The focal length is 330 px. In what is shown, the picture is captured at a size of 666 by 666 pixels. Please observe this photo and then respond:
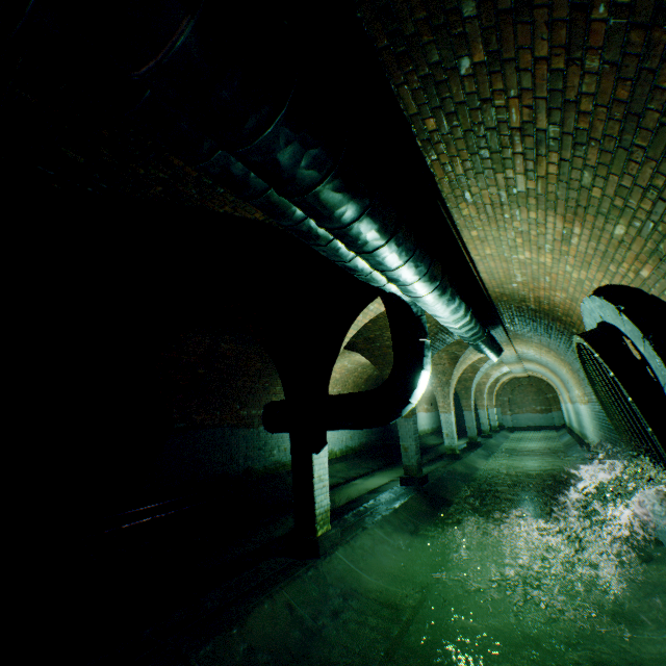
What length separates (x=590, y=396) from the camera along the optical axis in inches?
391

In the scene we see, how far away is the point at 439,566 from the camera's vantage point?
516 cm

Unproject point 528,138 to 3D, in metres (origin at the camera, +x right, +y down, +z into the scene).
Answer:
(1.56, -1.55, 2.66)

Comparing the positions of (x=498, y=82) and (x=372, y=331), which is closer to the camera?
(x=498, y=82)

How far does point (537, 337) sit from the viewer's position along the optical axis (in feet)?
35.3

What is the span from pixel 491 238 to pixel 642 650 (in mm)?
4619

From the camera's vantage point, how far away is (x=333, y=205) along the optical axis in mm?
2326

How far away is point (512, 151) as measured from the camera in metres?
2.88

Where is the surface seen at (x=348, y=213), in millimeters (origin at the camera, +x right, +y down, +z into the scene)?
(111, -875, 2445)

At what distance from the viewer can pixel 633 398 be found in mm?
3367

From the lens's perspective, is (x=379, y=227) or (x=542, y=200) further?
(x=542, y=200)

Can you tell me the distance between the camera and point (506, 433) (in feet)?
85.9

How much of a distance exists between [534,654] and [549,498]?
6.62 meters

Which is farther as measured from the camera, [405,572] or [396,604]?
[405,572]

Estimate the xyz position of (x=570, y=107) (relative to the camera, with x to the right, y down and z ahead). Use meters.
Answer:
(1.57, -1.49, 2.20)

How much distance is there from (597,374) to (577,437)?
618 inches

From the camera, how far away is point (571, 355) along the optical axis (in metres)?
9.58

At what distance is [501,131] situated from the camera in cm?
271

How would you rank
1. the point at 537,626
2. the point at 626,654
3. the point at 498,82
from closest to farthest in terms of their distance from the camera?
the point at 498,82, the point at 626,654, the point at 537,626

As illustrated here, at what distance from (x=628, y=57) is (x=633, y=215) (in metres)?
1.42

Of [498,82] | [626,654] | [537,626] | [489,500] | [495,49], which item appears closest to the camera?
[495,49]

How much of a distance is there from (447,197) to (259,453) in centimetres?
986

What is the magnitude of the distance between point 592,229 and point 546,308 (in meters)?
4.22
